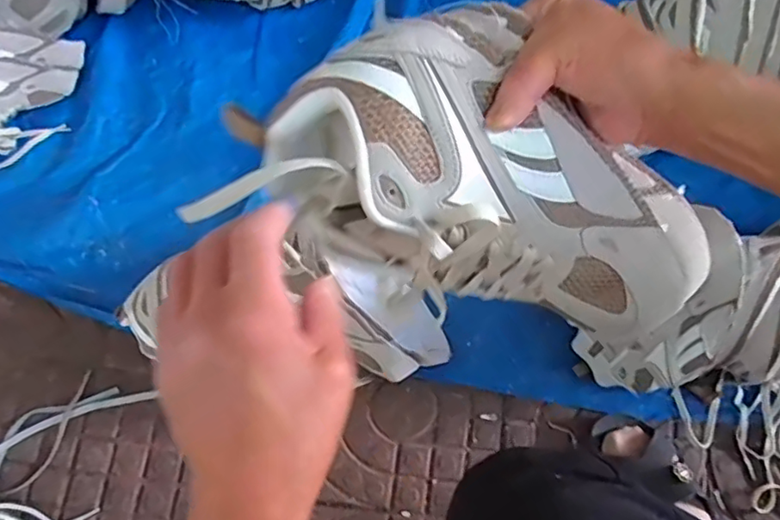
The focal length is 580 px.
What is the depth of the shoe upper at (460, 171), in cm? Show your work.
Opposite edges: (304, 75), (704, 282)
Actual span ≈ 24.2 cm
Apparent span = sqrt((704 - 304)^2 + (282 - 75)^2) = 450 px
Depth = focal length * actual span / apparent span = 580 * 24.2 / 450 = 31.2 cm
